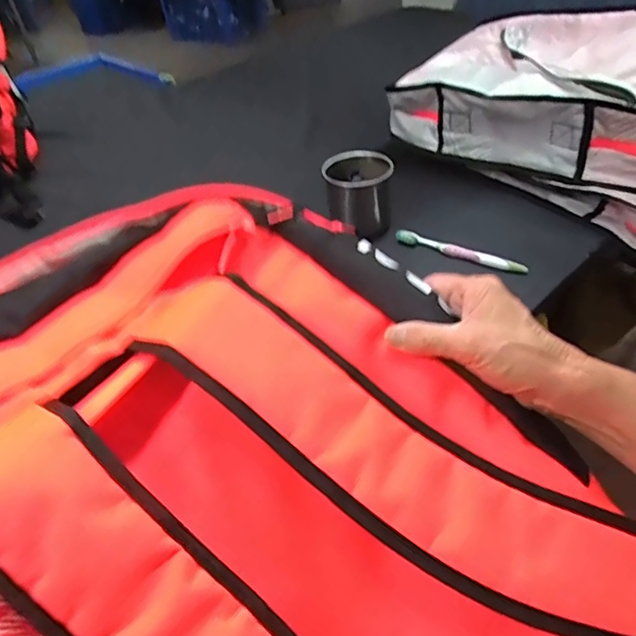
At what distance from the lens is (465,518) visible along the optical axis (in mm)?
326

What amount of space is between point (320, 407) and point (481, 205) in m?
0.632

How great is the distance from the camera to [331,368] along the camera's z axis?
356 millimetres

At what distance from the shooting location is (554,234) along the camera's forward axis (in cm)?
77.8

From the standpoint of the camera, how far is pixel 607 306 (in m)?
1.167

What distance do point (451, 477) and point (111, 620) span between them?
208 millimetres

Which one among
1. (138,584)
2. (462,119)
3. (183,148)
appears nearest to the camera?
(138,584)

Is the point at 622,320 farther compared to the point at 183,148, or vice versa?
the point at 183,148

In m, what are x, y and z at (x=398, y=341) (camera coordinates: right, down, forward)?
(0.058, 0.017, 0.382)

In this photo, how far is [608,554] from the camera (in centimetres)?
32.5

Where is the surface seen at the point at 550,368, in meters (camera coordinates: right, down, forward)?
(0.148, 0.032, 0.336)

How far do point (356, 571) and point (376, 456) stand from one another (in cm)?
8.1

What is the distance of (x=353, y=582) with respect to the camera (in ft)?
1.142

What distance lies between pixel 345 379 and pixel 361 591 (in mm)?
139

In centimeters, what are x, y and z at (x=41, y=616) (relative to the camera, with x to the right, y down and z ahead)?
(-13.6, 14.7, 26.0)

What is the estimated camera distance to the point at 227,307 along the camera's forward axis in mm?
375

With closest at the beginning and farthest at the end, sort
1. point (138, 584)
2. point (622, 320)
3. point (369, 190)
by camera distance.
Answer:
point (138, 584)
point (369, 190)
point (622, 320)

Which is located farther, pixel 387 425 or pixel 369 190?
pixel 369 190

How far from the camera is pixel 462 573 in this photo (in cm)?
31.2

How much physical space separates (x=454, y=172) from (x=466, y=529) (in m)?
0.706

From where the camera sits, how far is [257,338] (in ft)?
1.203

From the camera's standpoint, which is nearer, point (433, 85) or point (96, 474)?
point (96, 474)

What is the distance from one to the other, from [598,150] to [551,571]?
2.034 feet
